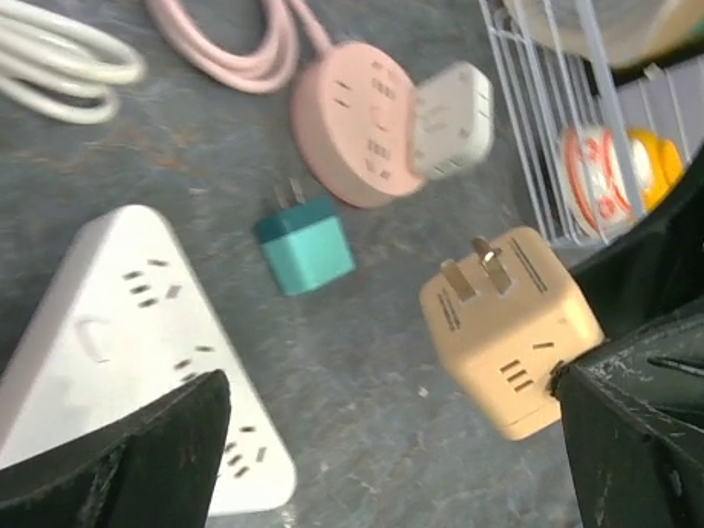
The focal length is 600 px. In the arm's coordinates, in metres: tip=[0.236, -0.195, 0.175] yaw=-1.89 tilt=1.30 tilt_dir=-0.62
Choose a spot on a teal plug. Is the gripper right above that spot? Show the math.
Teal plug: at (303, 244)
Where the gripper would land: (117, 428)
Gap right in the image ≈ 0.073 m
Gap up in the image ≈ 0.100 m
Image right, in the arm's axes = (cos(yaw), sin(yaw)) = (cos(-1.89), sin(-1.89)) = (-0.314, -0.949)
Image up, in the arm's axes = (-sin(yaw), cos(yaw)) = (0.949, -0.314)
Move = gap right · image right + gap up · image up = 0.073 · (-0.314, -0.949) + 0.100 · (0.949, -0.314) = (0.072, -0.101) m
Target = tip + move = (0.236, -0.195) + (0.072, -0.101) = (0.308, -0.296) m
Distance to move = √(0.072² + (-0.101)²) = 0.124 m
Lined up (within 0.02 m)? 0.124 ≥ 0.02, so no
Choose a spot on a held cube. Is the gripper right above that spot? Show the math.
Held cube: at (507, 334)
Where the gripper would land: (117, 428)
Gap right in the image ≈ 0.070 m
Gap up in the image ≈ 0.027 m
Image right, in the arm's axes = (cos(yaw), sin(yaw)) = (cos(-1.89), sin(-1.89)) = (-0.314, -0.949)
Image up, in the arm's axes = (-sin(yaw), cos(yaw)) = (0.949, -0.314)
Move = gap right · image right + gap up · image up = 0.070 · (-0.314, -0.949) + 0.027 · (0.949, -0.314) = (0.004, -0.075) m
Target = tip + move = (0.236, -0.195) + (0.004, -0.075) = (0.240, -0.270) m
Distance to move = √(0.004² + (-0.075)²) = 0.075 m
Lined up (within 0.02 m)? 0.075 ≥ 0.02, so no
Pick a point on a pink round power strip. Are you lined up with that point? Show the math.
Pink round power strip: at (354, 101)
Where the gripper would land: (117, 428)
Gap right in the image ≈ 0.101 m
Gap up in the image ≈ 0.201 m
Image right, in the arm's axes = (cos(yaw), sin(yaw)) = (cos(-1.89), sin(-1.89)) = (-0.314, -0.949)
Image up, in the arm's axes = (-sin(yaw), cos(yaw)) = (0.949, -0.314)
Move = gap right · image right + gap up · image up = 0.101 · (-0.314, -0.949) + 0.201 · (0.949, -0.314) = (0.159, -0.159) m
Target = tip + move = (0.236, -0.195) + (0.159, -0.159) = (0.395, -0.354) m
Distance to move = √(0.159² + (-0.159)²) = 0.225 m
Lined up (within 0.02 m)? 0.225 ≥ 0.02, so no
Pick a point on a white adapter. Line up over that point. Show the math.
White adapter: at (450, 121)
Where the gripper would land: (117, 428)
Gap right in the image ≈ 0.148 m
Gap up in the image ≈ 0.191 m
Image right, in the arm's axes = (cos(yaw), sin(yaw)) = (cos(-1.89), sin(-1.89)) = (-0.314, -0.949)
Image up, in the arm's axes = (-sin(yaw), cos(yaw)) = (0.949, -0.314)
Move = gap right · image right + gap up · image up = 0.148 · (-0.314, -0.949) + 0.191 · (0.949, -0.314) = (0.135, -0.200) m
Target = tip + move = (0.236, -0.195) + (0.135, -0.200) = (0.371, -0.395) m
Distance to move = √(0.135² + (-0.200)²) = 0.241 m
Lined up to begin with (within 0.02 m)? 0.241 ≥ 0.02, so no
